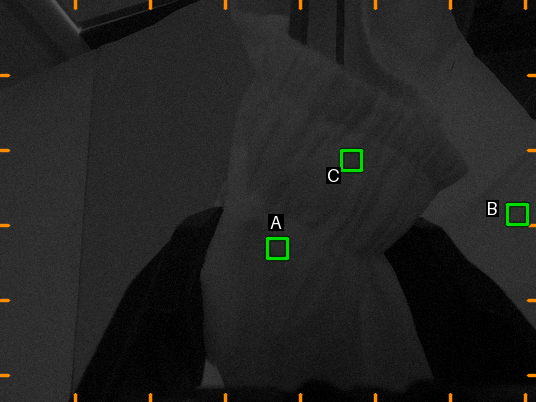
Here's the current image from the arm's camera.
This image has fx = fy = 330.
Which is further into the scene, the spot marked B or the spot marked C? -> spot marked B
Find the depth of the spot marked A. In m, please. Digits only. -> 0.066
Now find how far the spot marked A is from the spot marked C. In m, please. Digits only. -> 0.023
